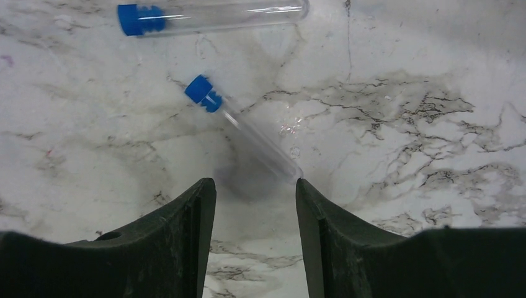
In the left-right direction, the blue-capped tube at (x=200, y=91) is displaced from the claw by 2.7 centimeters left.
Along the gripper's pointing direction, the blue-capped tube at (x=200, y=91) lies ahead of the fingertips by 2.9 centimeters.
